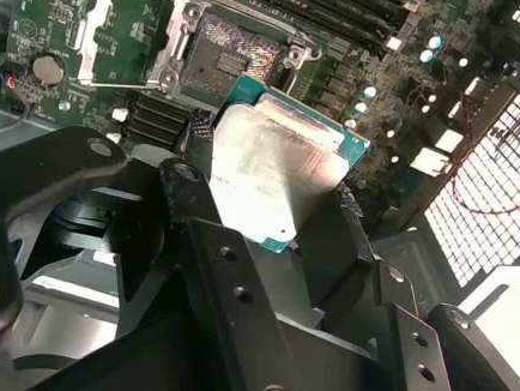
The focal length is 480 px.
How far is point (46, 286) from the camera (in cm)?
23.3
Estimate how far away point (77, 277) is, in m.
0.24
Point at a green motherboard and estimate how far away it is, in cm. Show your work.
Position in the image: (360, 16)
Edges: (7, 53), (483, 53)
Size in the image = 483 - 7 = 476 px
Real size ≈ 31.4 cm
Distance = focal length * real size / size in the image = 480 * 31.4 / 476 = 31.7 cm
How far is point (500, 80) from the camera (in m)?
0.30
